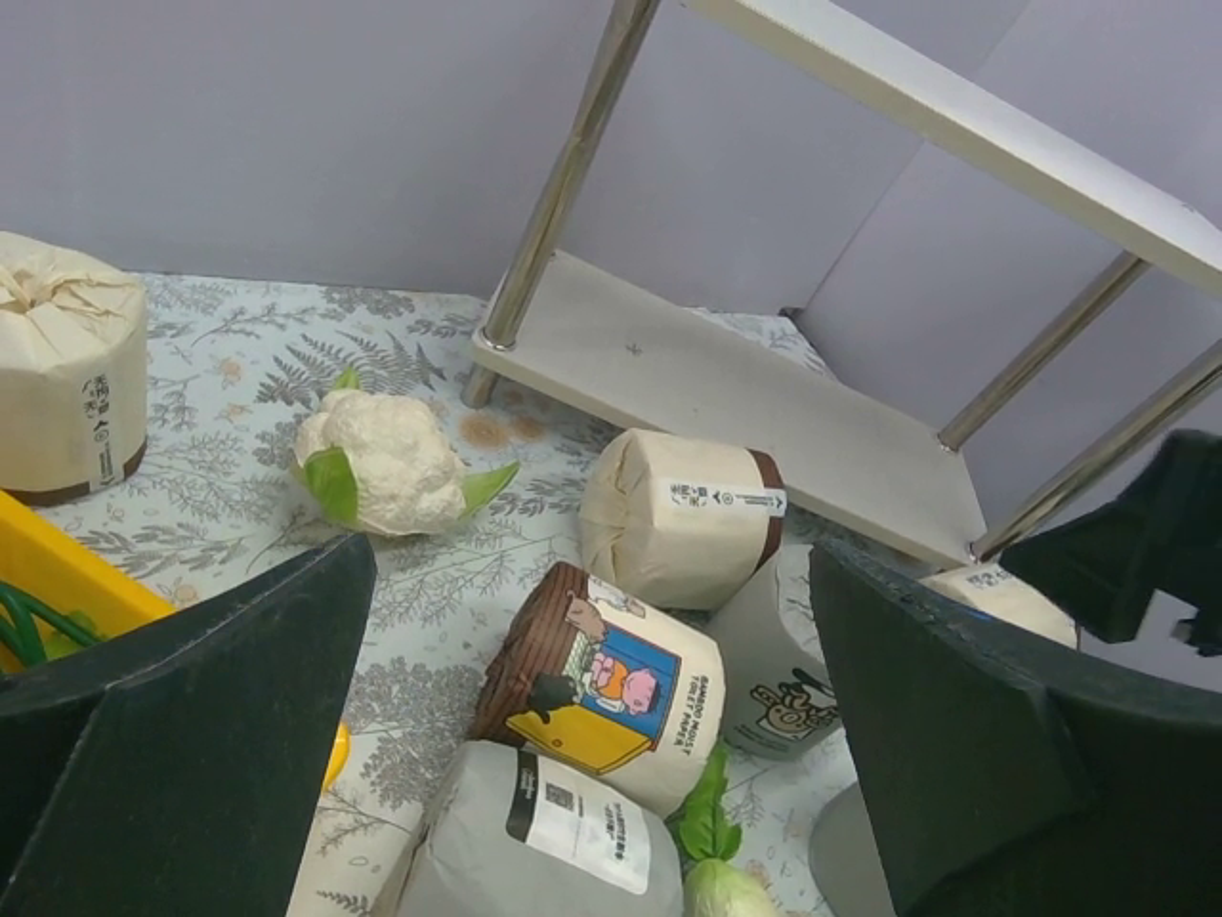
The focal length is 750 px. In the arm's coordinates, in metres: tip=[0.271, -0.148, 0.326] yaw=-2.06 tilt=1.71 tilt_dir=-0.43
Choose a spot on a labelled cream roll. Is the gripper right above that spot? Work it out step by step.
Labelled cream roll: at (680, 514)
Where the gripper would land: below the picture
Offset right in the picture ≈ 0.144 m
Offset up in the picture ≈ 0.243 m
Picture right, in the arm's axes = (cos(yaw), sin(yaw)) = (cos(-2.06), sin(-2.06)) = (-0.470, -0.883)
Picture up, in the arm's axes = (-sin(yaw), cos(yaw)) = (0.883, -0.470)
Move = offset right · picture right + offset up · picture up = 0.144 · (-0.470, -0.883) + 0.243 · (0.883, -0.470) = (0.147, -0.241) m
Target = tip + move = (0.271, -0.148) + (0.147, -0.241) = (0.418, -0.389) m
Distance to move = √(0.147² + (-0.241)²) = 0.282 m
Lined up (within 0.02 m)? 0.282 ≥ 0.02, so no
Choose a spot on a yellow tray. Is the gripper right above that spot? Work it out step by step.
Yellow tray: at (44, 562)
Where the gripper would land: below the picture
Offset right in the picture ≈ -0.176 m
Offset up in the picture ≈ 0.132 m
Picture right, in the arm's axes = (cos(yaw), sin(yaw)) = (cos(-2.06), sin(-2.06)) = (-0.470, -0.883)
Picture up, in the arm's axes = (-sin(yaw), cos(yaw)) = (0.883, -0.470)
Move = offset right · picture right + offset up · picture up = -0.176 · (-0.470, -0.883) + 0.132 · (0.883, -0.470) = (0.199, 0.093) m
Target = tip + move = (0.271, -0.148) + (0.199, 0.093) = (0.470, -0.055) m
Distance to move = √(0.199² + 0.093²) = 0.220 m
Lined up (within 0.02 m)? 0.220 ≥ 0.02, so no
